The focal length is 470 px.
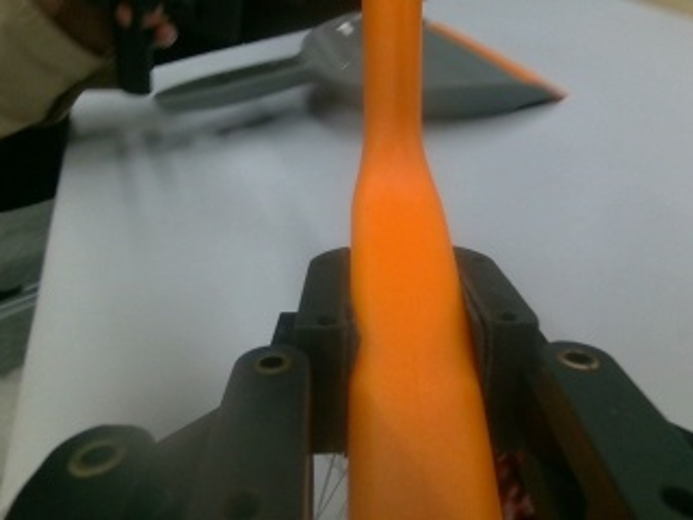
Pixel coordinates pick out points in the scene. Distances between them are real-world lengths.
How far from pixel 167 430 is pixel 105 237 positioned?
0.451 ft

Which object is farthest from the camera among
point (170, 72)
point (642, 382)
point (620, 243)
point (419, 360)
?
point (170, 72)

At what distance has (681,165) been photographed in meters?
0.239

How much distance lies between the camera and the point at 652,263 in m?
0.195

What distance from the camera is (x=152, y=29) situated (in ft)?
0.972

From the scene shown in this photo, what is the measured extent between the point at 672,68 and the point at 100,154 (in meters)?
0.404

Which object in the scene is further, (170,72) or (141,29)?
(170,72)

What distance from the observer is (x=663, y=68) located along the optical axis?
319 millimetres

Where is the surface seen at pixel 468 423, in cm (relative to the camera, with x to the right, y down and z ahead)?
(1.9, 2.5, 7.1)

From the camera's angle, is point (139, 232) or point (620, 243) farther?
point (139, 232)

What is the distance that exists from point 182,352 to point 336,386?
137mm

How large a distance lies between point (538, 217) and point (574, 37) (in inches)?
9.45

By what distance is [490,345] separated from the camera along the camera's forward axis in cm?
7.6

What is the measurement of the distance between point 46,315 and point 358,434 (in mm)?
207

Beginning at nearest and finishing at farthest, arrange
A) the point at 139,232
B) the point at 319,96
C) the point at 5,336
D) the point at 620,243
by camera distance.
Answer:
the point at 620,243
the point at 139,232
the point at 319,96
the point at 5,336

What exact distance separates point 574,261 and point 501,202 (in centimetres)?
5.1

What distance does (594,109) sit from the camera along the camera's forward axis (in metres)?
0.293

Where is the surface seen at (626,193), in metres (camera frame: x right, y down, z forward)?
(0.139, -0.033, 0.229)

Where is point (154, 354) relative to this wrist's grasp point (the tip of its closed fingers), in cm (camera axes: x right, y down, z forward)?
(-9.1, 3.1, 8.6)

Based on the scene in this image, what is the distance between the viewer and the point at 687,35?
0.351 metres

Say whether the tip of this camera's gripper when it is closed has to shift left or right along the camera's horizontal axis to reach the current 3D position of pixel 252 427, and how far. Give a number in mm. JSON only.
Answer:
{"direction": "left", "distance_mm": 23}

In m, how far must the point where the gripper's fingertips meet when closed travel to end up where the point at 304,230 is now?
0.138

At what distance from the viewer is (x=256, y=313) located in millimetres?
207

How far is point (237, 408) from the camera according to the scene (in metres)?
0.062

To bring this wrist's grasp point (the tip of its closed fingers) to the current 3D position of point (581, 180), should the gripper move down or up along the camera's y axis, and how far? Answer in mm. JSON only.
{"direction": "up", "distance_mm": 50}

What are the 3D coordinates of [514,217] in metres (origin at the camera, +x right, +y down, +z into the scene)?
(0.082, -0.021, 0.228)

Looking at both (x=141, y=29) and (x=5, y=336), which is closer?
(x=141, y=29)
